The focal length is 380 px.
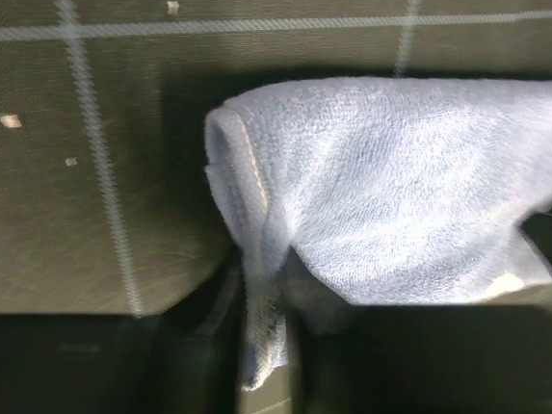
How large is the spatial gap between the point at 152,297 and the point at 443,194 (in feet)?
0.418

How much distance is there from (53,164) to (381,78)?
10.9 centimetres

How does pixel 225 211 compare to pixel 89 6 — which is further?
pixel 225 211

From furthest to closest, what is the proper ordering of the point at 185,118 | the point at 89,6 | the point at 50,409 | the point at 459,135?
the point at 459,135 > the point at 185,118 > the point at 89,6 > the point at 50,409

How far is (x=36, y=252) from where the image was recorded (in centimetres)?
11.6

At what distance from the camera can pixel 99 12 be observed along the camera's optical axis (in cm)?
9.0

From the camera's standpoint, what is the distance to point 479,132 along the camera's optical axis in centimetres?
15.1

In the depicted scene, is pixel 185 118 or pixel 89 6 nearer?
pixel 89 6

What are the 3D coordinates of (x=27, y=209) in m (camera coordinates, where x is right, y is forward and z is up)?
(-0.072, 0.108, -0.001)

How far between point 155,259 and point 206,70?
0.069m

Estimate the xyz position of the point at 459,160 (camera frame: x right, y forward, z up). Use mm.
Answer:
(75, 155, 19)

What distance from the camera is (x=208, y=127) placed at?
0.112 meters

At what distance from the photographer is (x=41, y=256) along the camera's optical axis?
118 mm

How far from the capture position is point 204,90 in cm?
11.1

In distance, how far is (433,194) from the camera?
6.28 inches

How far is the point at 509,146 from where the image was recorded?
16.4 cm

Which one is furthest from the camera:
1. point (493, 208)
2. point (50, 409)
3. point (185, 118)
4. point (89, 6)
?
point (493, 208)

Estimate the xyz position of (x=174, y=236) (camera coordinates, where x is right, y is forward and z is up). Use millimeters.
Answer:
(-36, 135, -10)

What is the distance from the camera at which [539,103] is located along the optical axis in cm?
15.8

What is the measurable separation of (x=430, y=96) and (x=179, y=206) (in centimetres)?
9.6

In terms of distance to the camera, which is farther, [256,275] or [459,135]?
[459,135]

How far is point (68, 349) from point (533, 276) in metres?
0.263

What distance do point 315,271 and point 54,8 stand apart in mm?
121
